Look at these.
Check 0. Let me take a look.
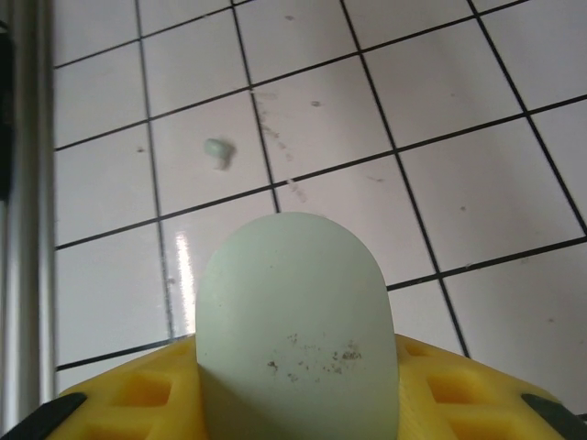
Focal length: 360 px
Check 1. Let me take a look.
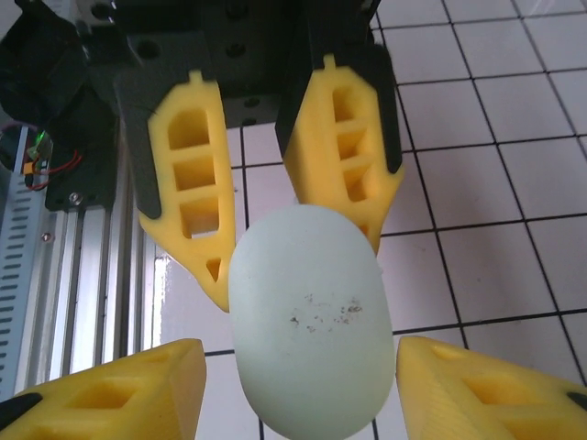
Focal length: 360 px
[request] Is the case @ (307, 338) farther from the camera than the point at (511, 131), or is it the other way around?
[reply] the point at (511, 131)
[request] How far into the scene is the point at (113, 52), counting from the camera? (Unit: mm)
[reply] 104mm
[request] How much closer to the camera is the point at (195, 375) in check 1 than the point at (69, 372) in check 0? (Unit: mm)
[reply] 194mm
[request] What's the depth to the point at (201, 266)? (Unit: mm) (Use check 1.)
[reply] 99mm
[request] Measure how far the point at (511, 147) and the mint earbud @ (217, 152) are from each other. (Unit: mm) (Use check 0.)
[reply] 226mm
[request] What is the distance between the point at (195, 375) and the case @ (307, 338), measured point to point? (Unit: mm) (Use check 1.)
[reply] 28mm
